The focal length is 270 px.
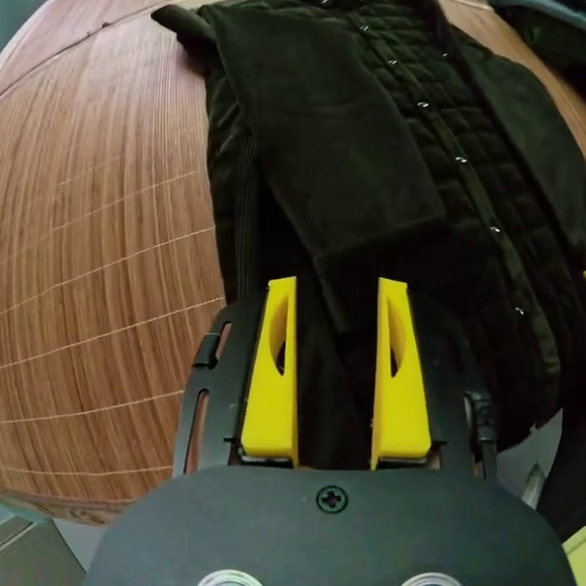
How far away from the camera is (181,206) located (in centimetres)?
24.2

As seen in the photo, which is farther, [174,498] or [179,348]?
[179,348]

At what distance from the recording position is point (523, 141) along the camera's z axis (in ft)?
0.803

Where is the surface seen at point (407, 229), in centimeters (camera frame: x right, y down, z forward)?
(10.2, -5.8, 22.4)

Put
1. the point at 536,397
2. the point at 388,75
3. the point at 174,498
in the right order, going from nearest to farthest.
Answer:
the point at 174,498, the point at 536,397, the point at 388,75

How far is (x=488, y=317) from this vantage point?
214mm

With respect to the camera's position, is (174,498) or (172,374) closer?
(174,498)

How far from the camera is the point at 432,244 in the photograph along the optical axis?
0.223 m

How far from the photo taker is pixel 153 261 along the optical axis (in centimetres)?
23.5

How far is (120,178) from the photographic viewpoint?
0.813ft

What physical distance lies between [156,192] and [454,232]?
0.966ft

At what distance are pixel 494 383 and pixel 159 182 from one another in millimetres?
385

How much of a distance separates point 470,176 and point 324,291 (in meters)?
0.208

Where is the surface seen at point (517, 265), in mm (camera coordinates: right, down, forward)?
(235, -29, 221)

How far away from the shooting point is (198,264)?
234 mm

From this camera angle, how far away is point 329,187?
22.5cm

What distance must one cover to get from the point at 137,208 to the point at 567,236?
20.01 inches

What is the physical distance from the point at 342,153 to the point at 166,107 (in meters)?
0.219

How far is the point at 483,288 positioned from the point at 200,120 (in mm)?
344

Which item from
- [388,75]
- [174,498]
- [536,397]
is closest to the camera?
[174,498]

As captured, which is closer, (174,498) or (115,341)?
(174,498)

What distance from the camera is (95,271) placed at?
235 mm

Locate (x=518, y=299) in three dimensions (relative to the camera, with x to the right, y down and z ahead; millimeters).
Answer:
(231, 8, 216)
